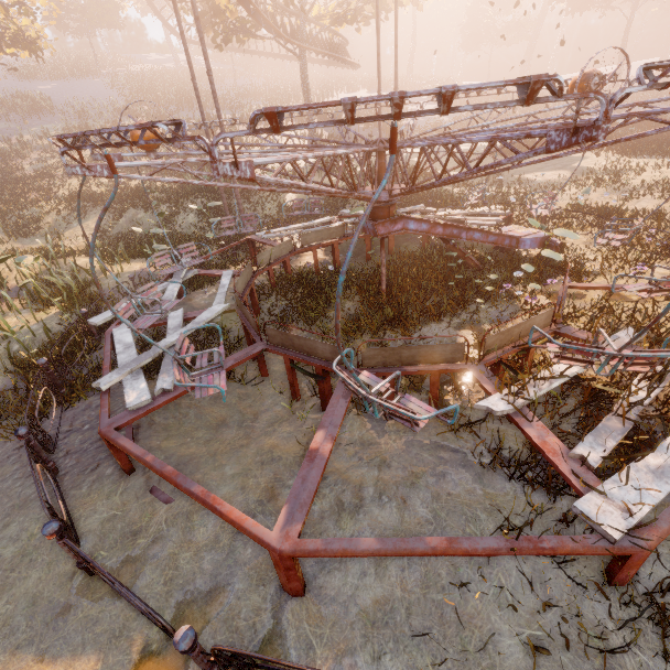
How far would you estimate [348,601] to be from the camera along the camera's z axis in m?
3.61

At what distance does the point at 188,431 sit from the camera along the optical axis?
6284mm

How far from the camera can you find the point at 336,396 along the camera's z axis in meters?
4.88

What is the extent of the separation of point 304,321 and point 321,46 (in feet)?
90.7

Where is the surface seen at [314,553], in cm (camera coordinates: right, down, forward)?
(-19, 200, 319)

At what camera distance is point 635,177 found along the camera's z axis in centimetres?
1455

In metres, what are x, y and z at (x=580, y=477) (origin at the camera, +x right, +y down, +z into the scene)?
(2.39, 1.39, 3.43)

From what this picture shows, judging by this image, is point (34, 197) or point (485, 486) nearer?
point (485, 486)

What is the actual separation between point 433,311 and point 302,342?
3.20 meters

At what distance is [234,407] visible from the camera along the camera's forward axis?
6715 mm

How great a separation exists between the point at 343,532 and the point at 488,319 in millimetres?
5230

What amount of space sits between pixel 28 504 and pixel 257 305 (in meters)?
5.60

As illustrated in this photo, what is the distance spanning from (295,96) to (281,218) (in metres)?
35.2

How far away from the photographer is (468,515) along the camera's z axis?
13.2ft

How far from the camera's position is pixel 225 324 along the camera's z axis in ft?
28.8

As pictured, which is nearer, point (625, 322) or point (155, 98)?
point (625, 322)

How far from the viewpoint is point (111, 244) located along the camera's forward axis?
16.2 m

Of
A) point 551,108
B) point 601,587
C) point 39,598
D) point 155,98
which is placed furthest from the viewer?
point 155,98

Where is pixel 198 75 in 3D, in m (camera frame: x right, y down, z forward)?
(-20.78, -39.51, 54.14)

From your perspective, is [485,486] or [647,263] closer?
[485,486]

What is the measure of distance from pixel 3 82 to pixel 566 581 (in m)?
64.1

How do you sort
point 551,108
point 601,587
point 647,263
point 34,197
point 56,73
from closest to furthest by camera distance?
1. point 601,587
2. point 551,108
3. point 647,263
4. point 34,197
5. point 56,73

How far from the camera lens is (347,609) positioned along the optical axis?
11.6 ft
